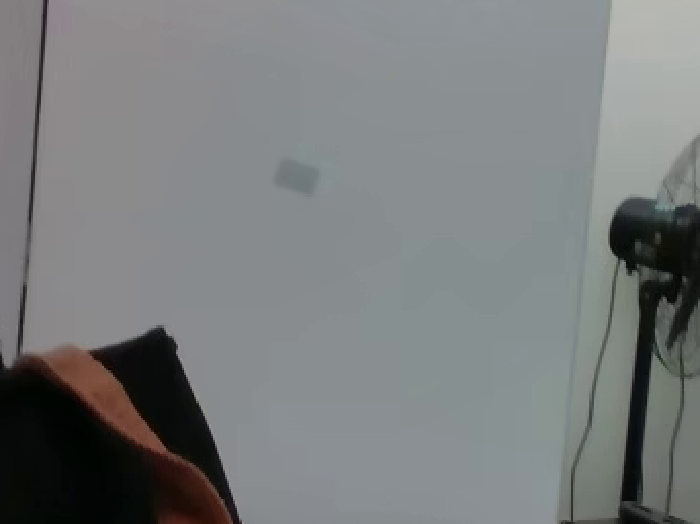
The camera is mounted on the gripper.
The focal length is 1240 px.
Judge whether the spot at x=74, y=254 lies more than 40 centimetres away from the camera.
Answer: yes
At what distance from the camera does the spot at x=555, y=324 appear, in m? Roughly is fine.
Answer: 0.83 metres
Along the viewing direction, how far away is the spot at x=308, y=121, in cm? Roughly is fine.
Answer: 85 centimetres
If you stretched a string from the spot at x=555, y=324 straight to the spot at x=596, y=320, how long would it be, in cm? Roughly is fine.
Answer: 237 centimetres
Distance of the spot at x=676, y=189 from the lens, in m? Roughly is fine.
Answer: 3.01 metres
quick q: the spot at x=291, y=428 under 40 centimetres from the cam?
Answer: no
